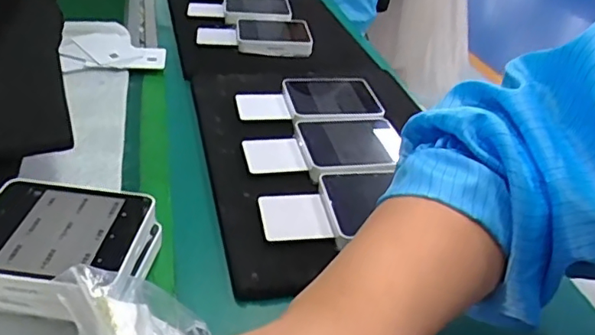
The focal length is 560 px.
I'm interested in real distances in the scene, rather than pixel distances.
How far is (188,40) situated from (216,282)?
16.94 inches

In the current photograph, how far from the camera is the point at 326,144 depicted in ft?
1.692

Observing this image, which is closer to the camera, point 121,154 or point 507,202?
point 507,202

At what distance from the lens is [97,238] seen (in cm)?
32.6

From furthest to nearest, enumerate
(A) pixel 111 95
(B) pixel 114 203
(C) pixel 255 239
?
(A) pixel 111 95 → (C) pixel 255 239 → (B) pixel 114 203

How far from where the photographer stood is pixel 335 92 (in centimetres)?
59.6

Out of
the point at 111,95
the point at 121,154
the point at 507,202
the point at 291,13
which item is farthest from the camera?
the point at 291,13

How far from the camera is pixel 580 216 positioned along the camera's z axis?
0.824 ft

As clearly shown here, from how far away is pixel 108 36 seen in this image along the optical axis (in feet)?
2.187

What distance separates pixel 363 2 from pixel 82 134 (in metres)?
0.962

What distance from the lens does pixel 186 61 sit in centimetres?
70.2

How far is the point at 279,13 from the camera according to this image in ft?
2.532

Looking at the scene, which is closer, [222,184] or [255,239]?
[255,239]

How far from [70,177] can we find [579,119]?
37.9cm

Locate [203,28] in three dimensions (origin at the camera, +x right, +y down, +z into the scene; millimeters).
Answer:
(-127, -186, 746)

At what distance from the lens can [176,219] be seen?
429 millimetres

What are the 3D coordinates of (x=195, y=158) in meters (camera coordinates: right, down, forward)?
(-0.095, -0.008, 0.518)

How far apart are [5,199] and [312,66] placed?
41.5 cm

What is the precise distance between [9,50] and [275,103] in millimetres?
254

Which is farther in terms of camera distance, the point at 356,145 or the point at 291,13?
the point at 291,13

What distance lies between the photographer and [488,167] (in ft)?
0.855

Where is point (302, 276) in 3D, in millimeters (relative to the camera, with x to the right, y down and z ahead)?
(4, 78, 400)

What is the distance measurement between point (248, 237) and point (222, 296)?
0.174 ft
